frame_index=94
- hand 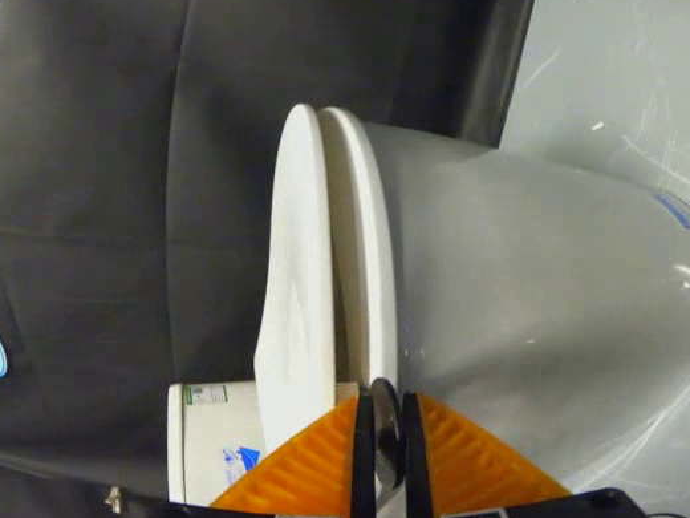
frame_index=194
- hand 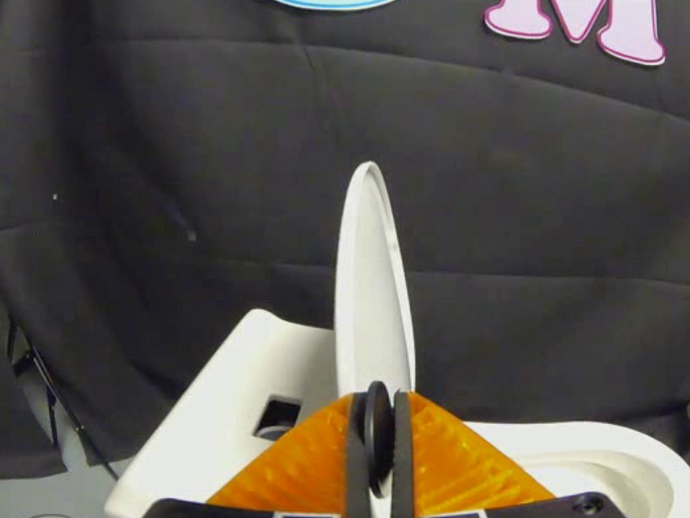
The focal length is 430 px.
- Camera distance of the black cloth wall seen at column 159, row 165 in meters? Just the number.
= 0.644
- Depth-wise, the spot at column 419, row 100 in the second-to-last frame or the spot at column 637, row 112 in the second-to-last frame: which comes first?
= spot at column 637, row 112 in the second-to-last frame
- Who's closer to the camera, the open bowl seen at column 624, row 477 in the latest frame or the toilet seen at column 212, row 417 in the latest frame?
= toilet
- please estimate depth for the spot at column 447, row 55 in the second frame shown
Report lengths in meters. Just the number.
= 0.583
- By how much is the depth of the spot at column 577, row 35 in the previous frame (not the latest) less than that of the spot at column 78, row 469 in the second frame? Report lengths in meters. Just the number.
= 0.440
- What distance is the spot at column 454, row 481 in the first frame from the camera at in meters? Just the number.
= 0.092
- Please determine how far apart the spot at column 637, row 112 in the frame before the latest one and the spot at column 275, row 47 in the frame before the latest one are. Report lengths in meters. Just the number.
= 0.525
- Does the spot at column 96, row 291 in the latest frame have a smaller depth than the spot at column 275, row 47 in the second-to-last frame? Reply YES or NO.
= NO
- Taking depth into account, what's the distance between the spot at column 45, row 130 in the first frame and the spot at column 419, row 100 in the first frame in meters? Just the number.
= 0.639
